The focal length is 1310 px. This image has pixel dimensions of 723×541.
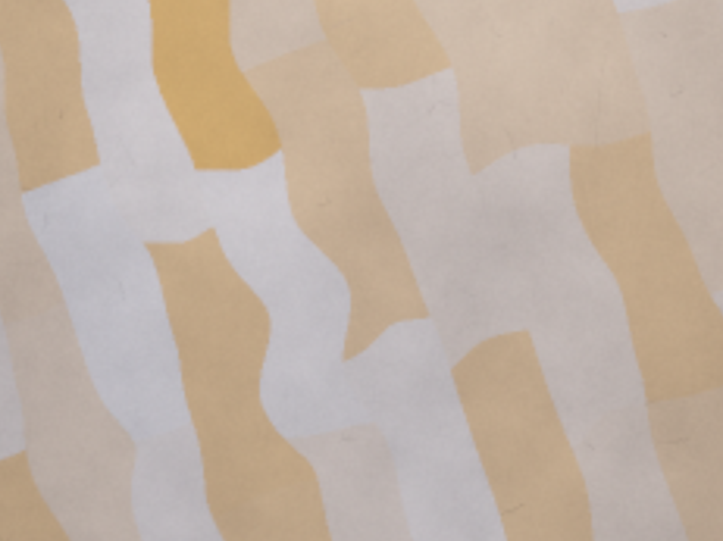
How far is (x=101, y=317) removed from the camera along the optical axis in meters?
0.340

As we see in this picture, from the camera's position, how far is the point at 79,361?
1.118ft

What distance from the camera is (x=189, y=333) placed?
34.2 centimetres

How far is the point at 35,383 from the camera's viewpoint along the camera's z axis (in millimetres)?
341
